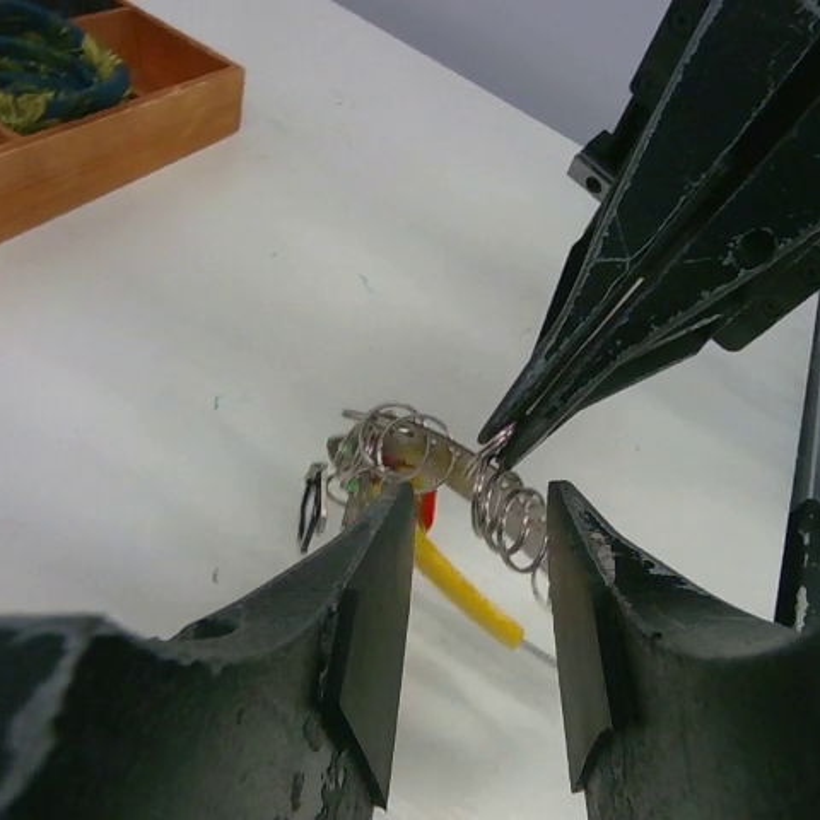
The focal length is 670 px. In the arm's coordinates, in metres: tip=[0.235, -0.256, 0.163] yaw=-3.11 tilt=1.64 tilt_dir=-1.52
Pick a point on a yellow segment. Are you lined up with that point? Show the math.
Yellow segment: at (475, 595)
Going straight down, the gripper lands at: (360, 725)
Offset right in the picture ≈ 0.032 m
Offset up in the picture ≈ 0.035 m
Picture right, in the arm's axes = (cos(yaw), sin(yaw)) = (cos(-3.11), sin(-3.11)) = (-1.000, -0.032)
Picture up, in the arm's axes = (-sin(yaw), cos(yaw)) = (0.032, -1.000)
Move = offset right × picture right + offset up × picture up = 0.032 × (-1.000, -0.032) + 0.035 × (0.032, -1.000) = (-0.031, -0.036) m
Target = tip + move = (0.235, -0.256) + (-0.031, -0.036) = (0.204, -0.292) m
Length of the move = √((-0.031)² + (-0.036)²) = 0.048 m
Lined up (within 0.02 m)? 0.048 ≥ 0.02, so no
